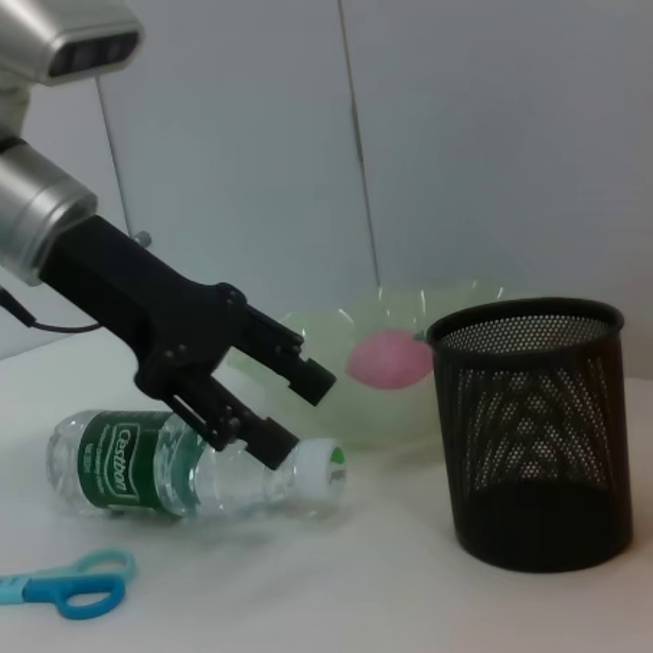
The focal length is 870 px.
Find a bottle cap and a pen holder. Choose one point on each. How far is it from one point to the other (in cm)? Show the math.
Bottle cap: at (319, 462), depth ≈ 45.7 cm
Pen holder: at (528, 371), depth ≈ 36.2 cm
Offset in the image plane ≈ 8.9 cm
Depth offset = 45.7 − 36.2 = 9.5 cm
Straight-line distance = √(offset in the image plane² + depth offset²) = √(8.9² + 9.5²) = 13.0 cm
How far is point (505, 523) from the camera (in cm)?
39.2
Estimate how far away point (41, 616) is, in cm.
43.7
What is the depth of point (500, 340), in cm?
43.8
